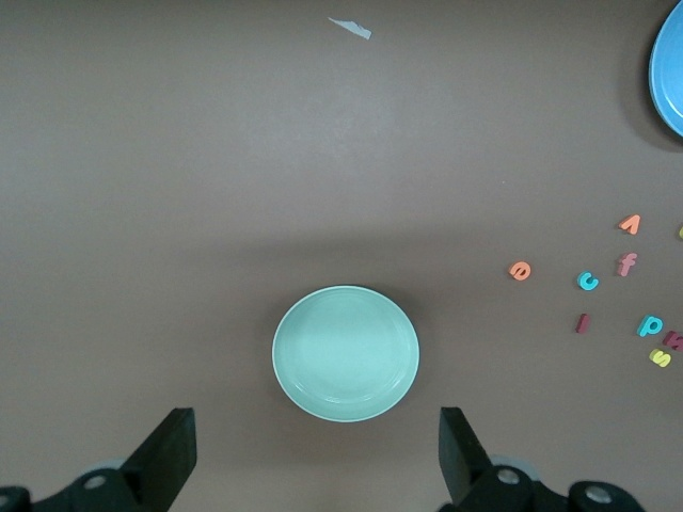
which is deeper the spot at pixel (49, 74) or the spot at pixel (63, 469)
spot at pixel (63, 469)
If I'm looking through this camera, how far away is the spot at pixel (587, 298)? In cm, please. Digits only.
56.5
From the camera, how far is the spot at pixel (339, 304)? In cm, please. Digits only.
56.0
How far is the spot at pixel (543, 258) from where the picture was taken? In cm, please. Digits only.
55.3
The spot at pixel (303, 45) is how far from the camera? In cm, please. Digits only.
50.0
